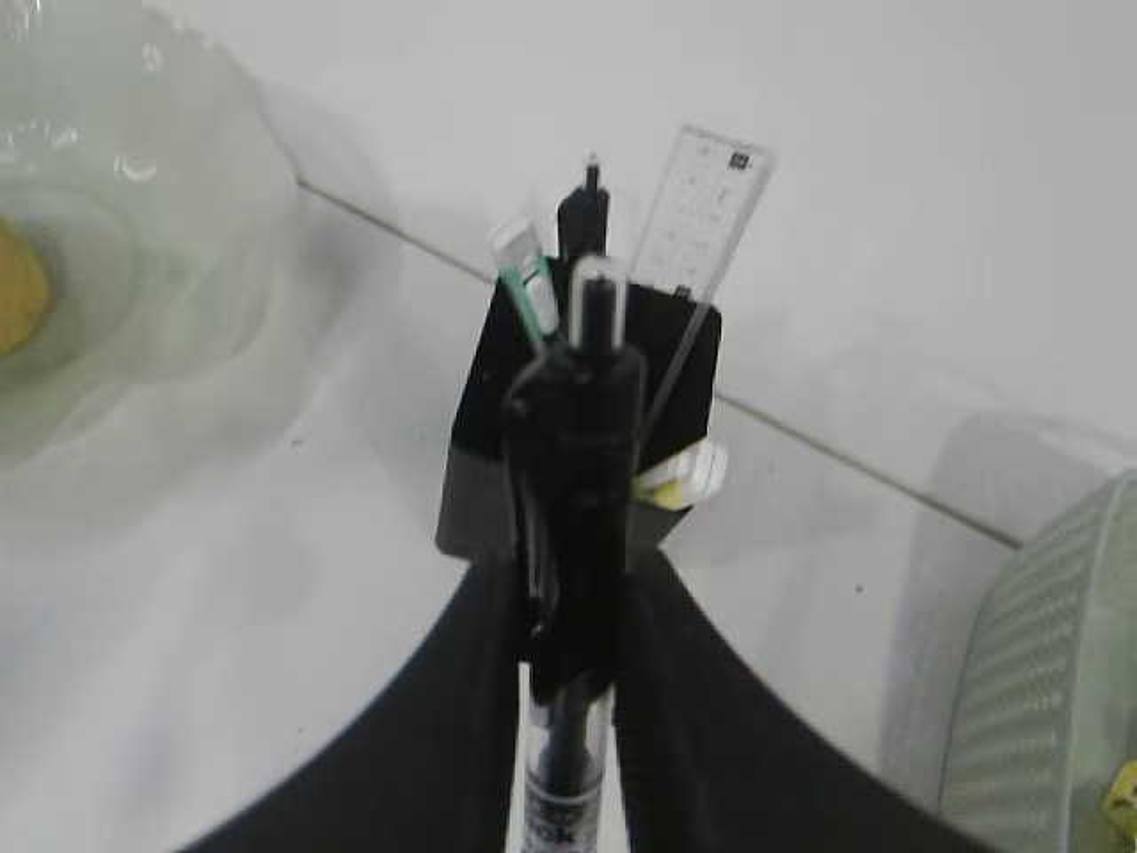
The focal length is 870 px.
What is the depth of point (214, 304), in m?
0.370
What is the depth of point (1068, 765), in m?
0.247
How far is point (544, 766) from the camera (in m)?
0.123
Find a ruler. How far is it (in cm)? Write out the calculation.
Position in the image: (697, 231)
Edges: (654, 198), (742, 232)
Size in pixels = sqrt((742 - 654)^2 + (232 - 198)^2) = 94 px
Real size: about 2.9 cm
Distance from the camera = focal length * real size / size in pixels = 870 * 2.9 / 94 = 26.8 cm
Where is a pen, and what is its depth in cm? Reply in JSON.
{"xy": [572, 514], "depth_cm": 10.3}
